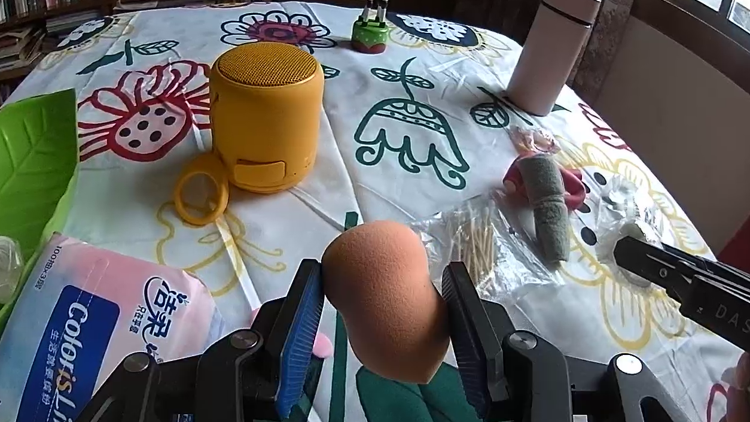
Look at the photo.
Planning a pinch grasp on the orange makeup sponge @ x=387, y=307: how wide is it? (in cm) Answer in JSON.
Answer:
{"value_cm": 3}
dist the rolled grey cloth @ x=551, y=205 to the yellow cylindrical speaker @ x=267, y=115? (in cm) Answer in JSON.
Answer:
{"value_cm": 20}
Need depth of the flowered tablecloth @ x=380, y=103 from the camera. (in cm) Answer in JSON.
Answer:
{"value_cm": 34}
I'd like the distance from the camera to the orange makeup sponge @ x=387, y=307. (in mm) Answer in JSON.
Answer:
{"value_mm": 102}
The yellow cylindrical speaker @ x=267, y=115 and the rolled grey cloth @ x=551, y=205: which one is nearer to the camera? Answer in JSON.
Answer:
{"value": "yellow cylindrical speaker"}
